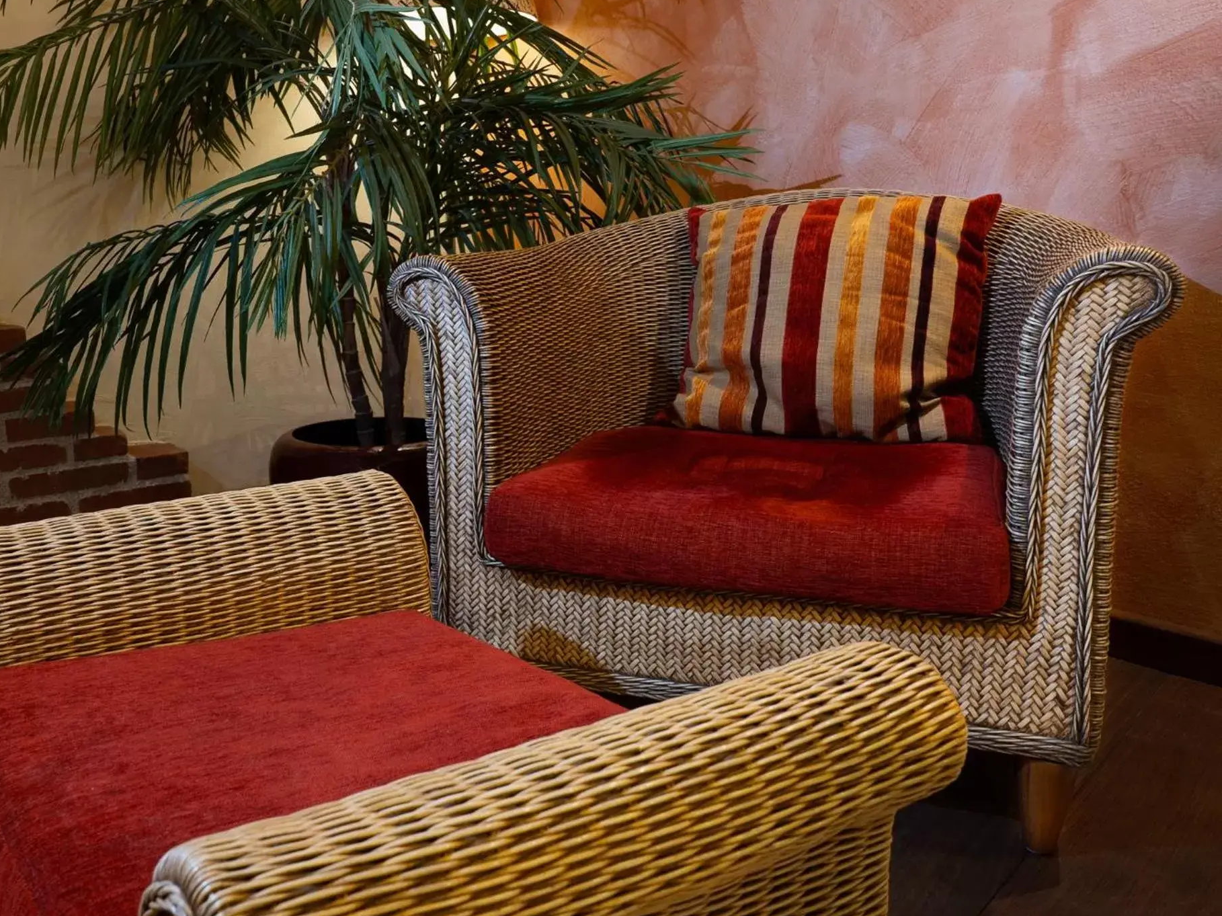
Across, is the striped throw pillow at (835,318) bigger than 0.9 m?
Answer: nope
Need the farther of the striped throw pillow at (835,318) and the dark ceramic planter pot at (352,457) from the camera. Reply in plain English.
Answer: The more distant is the dark ceramic planter pot.
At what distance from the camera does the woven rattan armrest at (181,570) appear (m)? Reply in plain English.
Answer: Close to 1.86 m.
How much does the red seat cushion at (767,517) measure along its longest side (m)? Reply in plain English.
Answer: Looks like 0.60 m.
